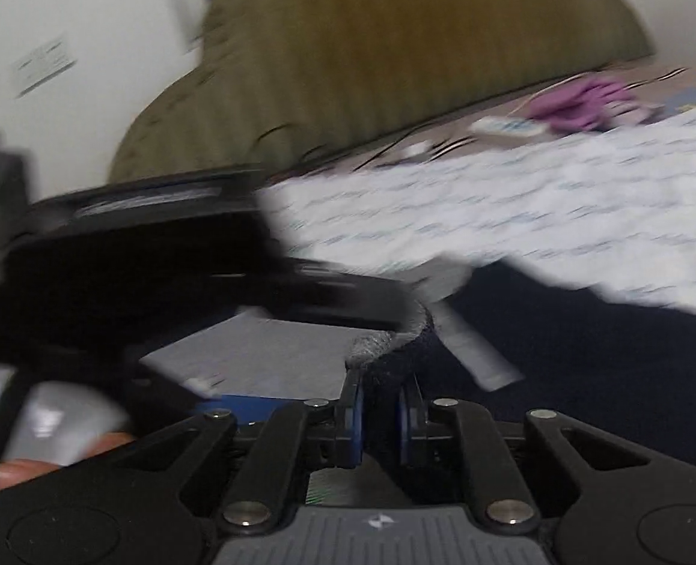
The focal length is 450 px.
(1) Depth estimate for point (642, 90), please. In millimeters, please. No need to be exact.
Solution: 935 millimetres
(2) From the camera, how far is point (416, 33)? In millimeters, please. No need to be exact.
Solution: 1079 millimetres
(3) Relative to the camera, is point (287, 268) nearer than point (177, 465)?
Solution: No
